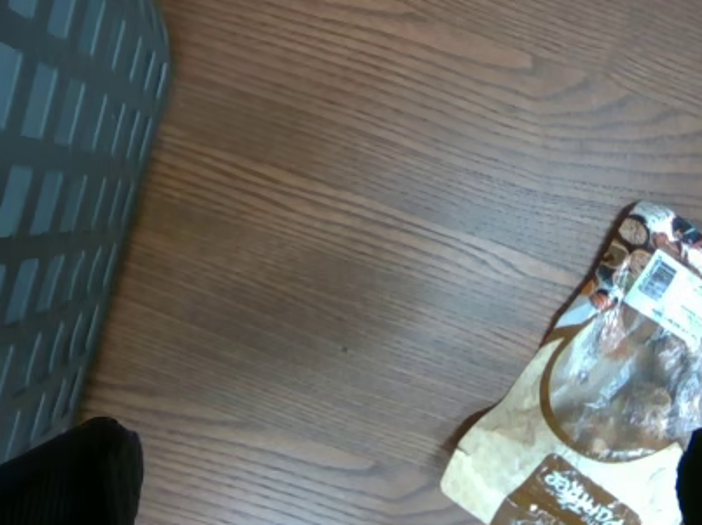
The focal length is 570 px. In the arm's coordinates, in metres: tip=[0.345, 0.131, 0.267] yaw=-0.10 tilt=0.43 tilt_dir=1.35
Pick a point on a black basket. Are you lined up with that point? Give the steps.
Black basket: pixel (9, 58)
Going straight down, the gripper lands at: (380, 292)
Gap right in the picture: about -0.122 m
Gap up in the picture: about 0.092 m
Picture right, in the arm's axes = (cos(yaw), sin(yaw)) = (cos(-0.10), sin(-0.10)) = (0.995, -0.100)
Picture up, in the arm's axes = (-sin(yaw), cos(yaw)) = (0.100, 0.995)
Move = gap right * picture right + gap up * picture up = -0.122 * (0.995, -0.100) + 0.092 * (0.100, 0.995) = (-0.112, 0.104) m
New position = tip + move = (0.345, 0.131) + (-0.112, 0.104) = (0.233, 0.235) m
Length of the move = sqrt((-0.112)^2 + 0.104^2) = 0.153 m
Lined up (within 0.02 m)? 0.153 >= 0.02, so no
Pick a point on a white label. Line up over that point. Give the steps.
White label: pixel (673, 297)
Going straight down, the gripper lands at: (380, 292)
Gap right in the picture: about 0.179 m
Gap up in the picture: about 0.001 m
Picture right, in the arm's axes = (cos(yaw), sin(yaw)) = (cos(-0.10), sin(-0.10)) = (0.995, -0.100)
Picture up, in the arm's axes = (-sin(yaw), cos(yaw)) = (0.100, 0.995)
Move = gap right * picture right + gap up * picture up = 0.179 * (0.995, -0.100) + 0.001 * (0.100, 0.995) = (0.178, -0.017) m
New position = tip + move = (0.345, 0.131) + (0.178, -0.017) = (0.523, 0.114) m
Length of the move = sqrt(0.178^2 + (-0.017)^2) = 0.179 m
Lined up before moving (within 0.02 m)? 0.179 >= 0.02, so no
